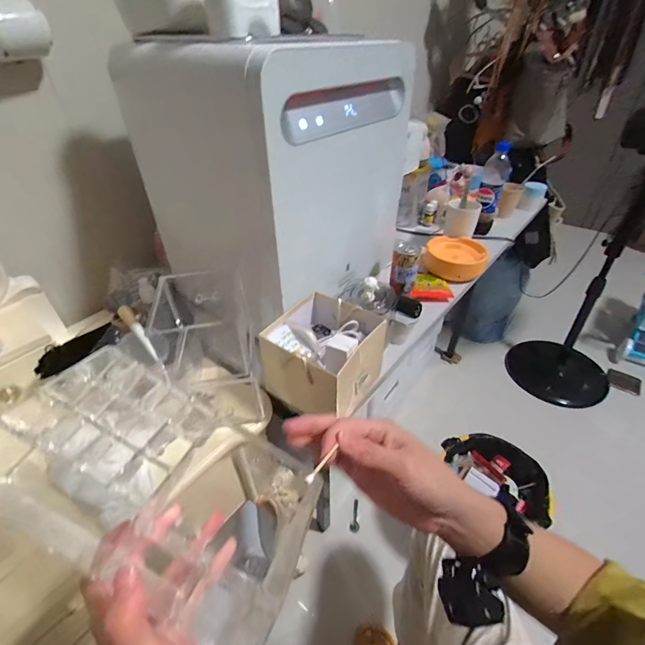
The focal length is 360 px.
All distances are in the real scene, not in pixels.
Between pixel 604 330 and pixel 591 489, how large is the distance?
0.74m

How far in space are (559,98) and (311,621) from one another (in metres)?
1.74

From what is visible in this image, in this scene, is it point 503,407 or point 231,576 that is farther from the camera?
point 503,407

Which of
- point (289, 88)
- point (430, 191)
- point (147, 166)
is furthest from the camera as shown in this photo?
point (430, 191)

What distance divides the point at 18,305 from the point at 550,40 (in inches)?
61.50

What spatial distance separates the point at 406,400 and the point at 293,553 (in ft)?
2.77

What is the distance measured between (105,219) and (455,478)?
2.547 ft

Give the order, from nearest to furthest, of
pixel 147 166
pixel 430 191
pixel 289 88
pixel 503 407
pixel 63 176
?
pixel 289 88
pixel 147 166
pixel 63 176
pixel 430 191
pixel 503 407

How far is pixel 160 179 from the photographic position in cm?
56.4

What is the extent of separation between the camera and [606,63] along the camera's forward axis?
5.549 ft

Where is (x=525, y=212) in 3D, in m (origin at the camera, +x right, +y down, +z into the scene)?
(0.631, -0.344, 1.110)

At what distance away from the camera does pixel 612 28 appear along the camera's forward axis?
1.63 meters

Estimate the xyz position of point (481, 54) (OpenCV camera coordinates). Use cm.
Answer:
(57.2, -96.8, 128.6)

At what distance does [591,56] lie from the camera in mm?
1730

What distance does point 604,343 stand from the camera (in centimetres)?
161.4

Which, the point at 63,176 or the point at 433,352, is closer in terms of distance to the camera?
the point at 63,176

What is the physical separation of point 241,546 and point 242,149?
0.94m

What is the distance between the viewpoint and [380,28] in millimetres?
1323

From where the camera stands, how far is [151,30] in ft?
1.51

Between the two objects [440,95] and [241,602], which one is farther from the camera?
[440,95]

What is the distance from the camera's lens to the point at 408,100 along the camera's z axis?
0.57 meters

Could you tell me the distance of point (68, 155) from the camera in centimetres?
64.7

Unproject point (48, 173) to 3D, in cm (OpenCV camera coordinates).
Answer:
(-49.2, -26.8, 64.0)
